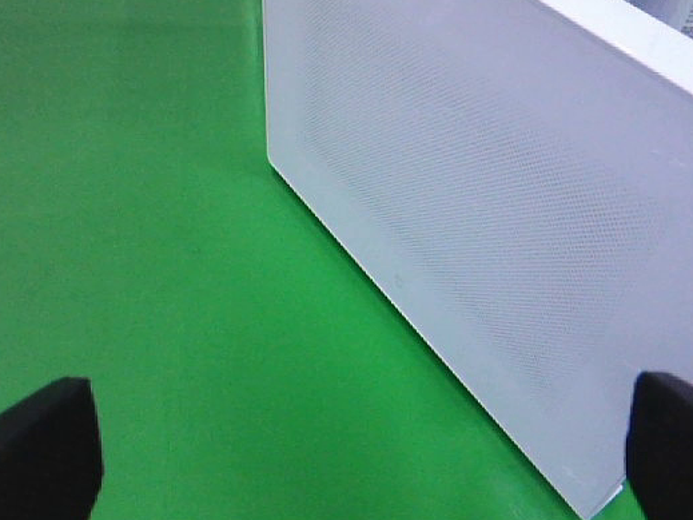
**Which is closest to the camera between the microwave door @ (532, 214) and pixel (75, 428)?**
Pixel (75, 428).

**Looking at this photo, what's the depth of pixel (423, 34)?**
~309 mm.

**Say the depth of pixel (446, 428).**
~404 mm.

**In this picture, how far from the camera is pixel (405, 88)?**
~340 mm.

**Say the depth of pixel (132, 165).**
~550 mm.

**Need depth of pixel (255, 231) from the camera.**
~506 mm.

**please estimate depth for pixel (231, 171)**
~550 mm.

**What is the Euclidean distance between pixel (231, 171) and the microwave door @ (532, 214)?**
~317 mm.

